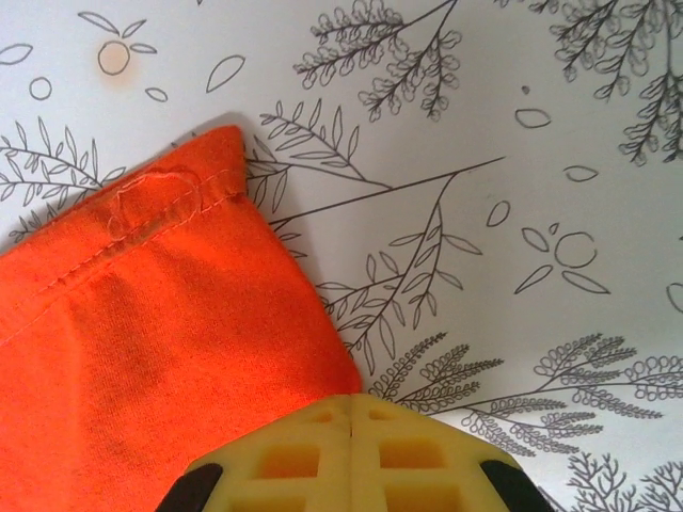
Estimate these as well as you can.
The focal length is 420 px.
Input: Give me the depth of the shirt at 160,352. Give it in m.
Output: about 0.106 m
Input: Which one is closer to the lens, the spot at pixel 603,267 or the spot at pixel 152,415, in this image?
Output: the spot at pixel 603,267
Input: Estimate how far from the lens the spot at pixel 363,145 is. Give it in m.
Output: about 0.093 m
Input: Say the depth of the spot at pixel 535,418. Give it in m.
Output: about 0.094 m
